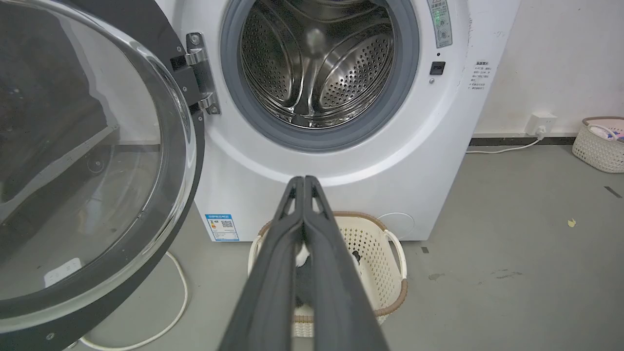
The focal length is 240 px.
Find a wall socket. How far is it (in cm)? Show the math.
Location: (542, 118)
Opposite edges: (529, 119), (551, 129)
Apparent size = √((551 - 529)² + (129 - 119)²) = 24 px
Actual size ≈ 10.4 cm
Depth = focal length × actual size / apparent size = 240 × 10.4 / 24 = 104.0 cm
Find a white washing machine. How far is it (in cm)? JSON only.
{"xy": [386, 129], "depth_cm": 47.1}
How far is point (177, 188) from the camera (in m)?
0.309
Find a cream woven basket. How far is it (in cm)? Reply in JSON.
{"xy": [364, 232], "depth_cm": 57.5}
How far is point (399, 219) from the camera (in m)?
0.594
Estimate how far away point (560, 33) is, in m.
0.790
